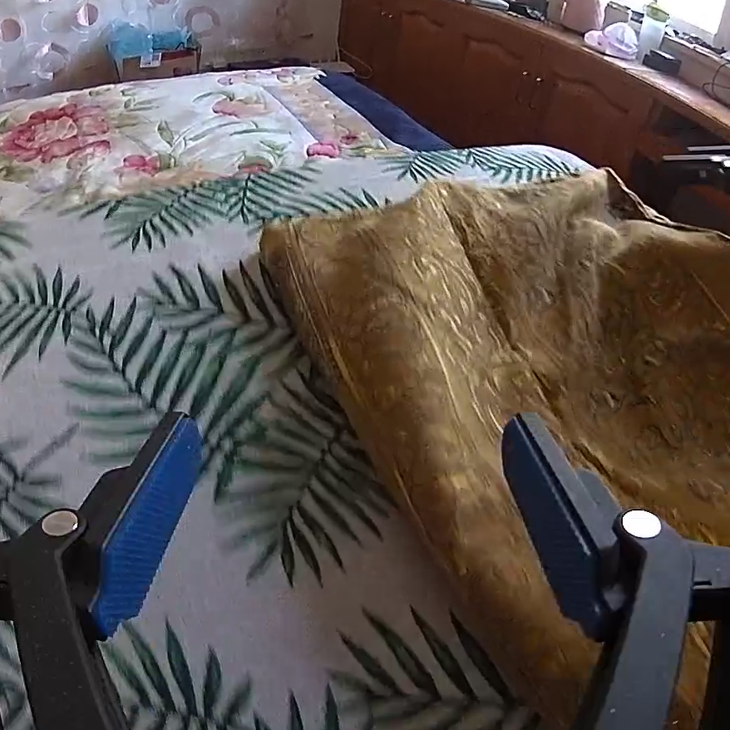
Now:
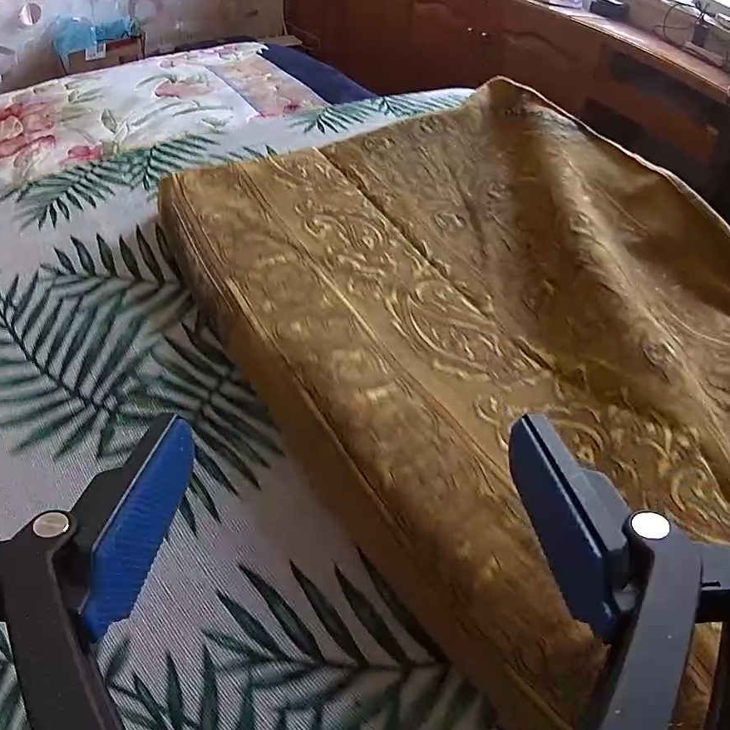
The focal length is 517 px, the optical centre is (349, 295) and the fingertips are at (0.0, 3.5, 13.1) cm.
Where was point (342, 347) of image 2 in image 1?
[433, 421]
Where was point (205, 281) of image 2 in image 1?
[311, 334]
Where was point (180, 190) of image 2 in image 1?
[294, 238]
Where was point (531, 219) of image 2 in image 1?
[616, 301]
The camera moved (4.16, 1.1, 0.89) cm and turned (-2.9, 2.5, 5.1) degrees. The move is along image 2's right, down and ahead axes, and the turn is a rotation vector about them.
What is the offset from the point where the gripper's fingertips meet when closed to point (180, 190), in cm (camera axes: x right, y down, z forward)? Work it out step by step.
Same point in image 1: (294, 238)
Lens distortion: too large to triangulate
Depth by eye: about 24.4 cm
Right of the camera: about -8.4 cm
Down from the camera: about -5.2 cm
From the fingertips = (right, down, depth) - fingertips = (-8.4, -5.2, 24.4) - (0.0, 3.5, 13.1) = (-8.4, -8.7, 11.3) cm
Between the fingers? no
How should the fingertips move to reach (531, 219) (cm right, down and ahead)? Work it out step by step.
Same point in image 1: (616, 301)
Lens distortion: too large to triangulate
Depth by eye: about 25.1 cm
Right of the camera: about 9.3 cm
Down from the camera: about -3.9 cm
From the fingertips = (right, down, depth) - fingertips = (9.3, -3.9, 25.1) - (0.0, 3.5, 13.1) = (9.3, -7.4, 12.0) cm
Between the fingers? no
